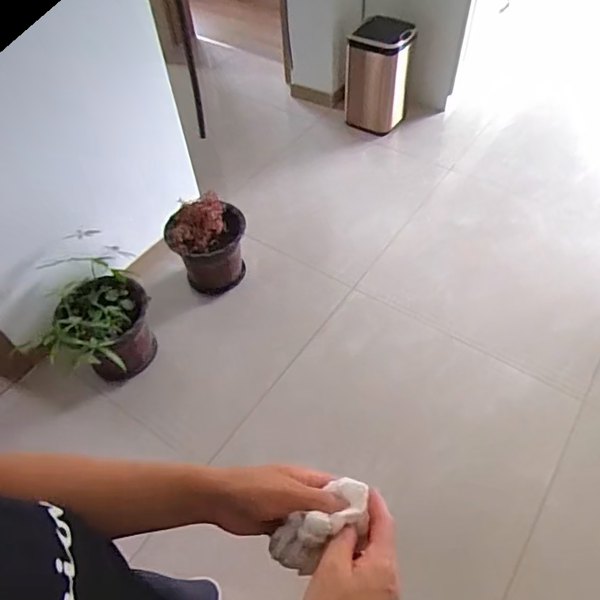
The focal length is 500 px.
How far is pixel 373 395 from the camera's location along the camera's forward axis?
1550mm

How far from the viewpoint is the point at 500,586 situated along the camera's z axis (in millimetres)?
1186

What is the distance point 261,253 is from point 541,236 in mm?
991

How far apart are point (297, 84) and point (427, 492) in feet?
5.515

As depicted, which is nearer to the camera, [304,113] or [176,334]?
[176,334]

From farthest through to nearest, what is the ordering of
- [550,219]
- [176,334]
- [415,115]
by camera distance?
[415,115] > [550,219] > [176,334]

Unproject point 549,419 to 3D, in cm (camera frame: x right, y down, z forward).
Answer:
(68.0, 32.4, 137.3)

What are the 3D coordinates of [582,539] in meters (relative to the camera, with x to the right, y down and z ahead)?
(0.673, 0.571, 1.203)

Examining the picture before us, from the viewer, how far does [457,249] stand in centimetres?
181.1

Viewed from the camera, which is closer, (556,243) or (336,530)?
(336,530)

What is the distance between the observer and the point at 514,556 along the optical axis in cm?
121.4

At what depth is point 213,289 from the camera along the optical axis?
168.8cm

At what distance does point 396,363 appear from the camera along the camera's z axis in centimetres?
157.8

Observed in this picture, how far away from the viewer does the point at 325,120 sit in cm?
224.8

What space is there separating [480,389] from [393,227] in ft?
2.248

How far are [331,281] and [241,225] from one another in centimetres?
35.9

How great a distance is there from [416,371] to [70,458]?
1255 mm

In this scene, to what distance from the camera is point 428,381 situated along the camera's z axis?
1.524m

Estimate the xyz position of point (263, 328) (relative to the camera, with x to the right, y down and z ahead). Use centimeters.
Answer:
(-11.8, 9.2, 165.0)

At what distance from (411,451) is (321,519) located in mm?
1109

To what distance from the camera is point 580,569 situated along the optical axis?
1175mm

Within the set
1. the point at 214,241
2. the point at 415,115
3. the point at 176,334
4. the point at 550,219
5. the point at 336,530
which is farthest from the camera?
the point at 415,115

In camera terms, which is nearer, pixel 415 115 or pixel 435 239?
pixel 435 239
